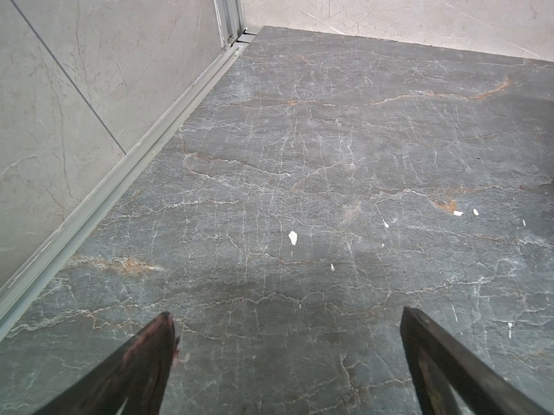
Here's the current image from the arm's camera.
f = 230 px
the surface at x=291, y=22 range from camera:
37.9 centimeters
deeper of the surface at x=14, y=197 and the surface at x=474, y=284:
the surface at x=14, y=197
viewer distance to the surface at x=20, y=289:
17.9 centimeters
